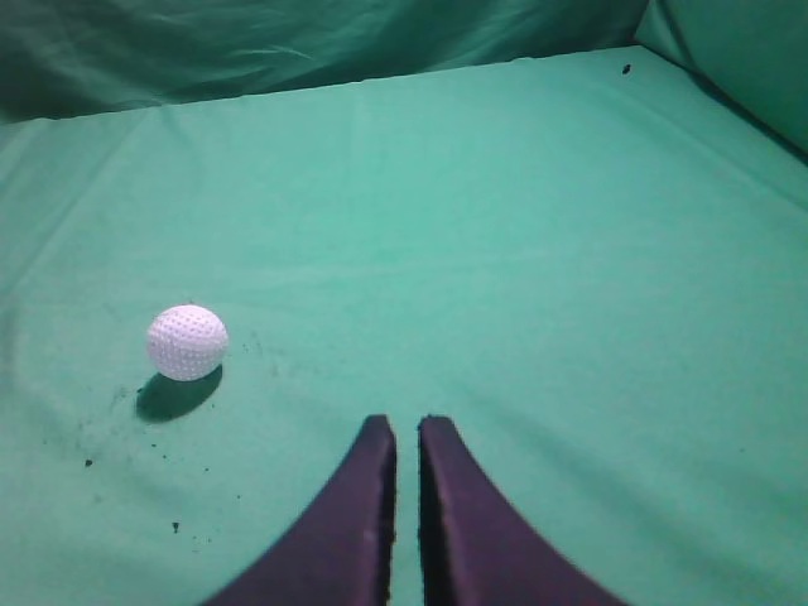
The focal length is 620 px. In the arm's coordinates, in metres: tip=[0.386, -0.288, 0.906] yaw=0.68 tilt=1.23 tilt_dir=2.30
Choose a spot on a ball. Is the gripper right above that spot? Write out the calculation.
Ball: at (190, 340)
Going straight down, the gripper lands: below the image
Gap right in the image ≈ -0.113 m
Gap up in the image ≈ 0.123 m
Image right, in the arm's axes = (cos(yaw), sin(yaw)) = (cos(0.68), sin(0.68)) = (0.778, 0.629)
Image up, in the arm's axes = (-sin(yaw), cos(yaw)) = (-0.629, 0.778)
Move = gap right × image right + gap up × image up = -0.113 × (0.778, 0.629) + 0.123 × (-0.629, 0.778) = (-0.165, 0.025) m
Goal = tip + move = (0.386, -0.288) + (-0.165, 0.025) = (0.221, -0.263) m
Distance to move = √((-0.165)² + 0.025²) = 0.167 m
Lined up (within 0.02 m)? 0.167 ≥ 0.02, so no
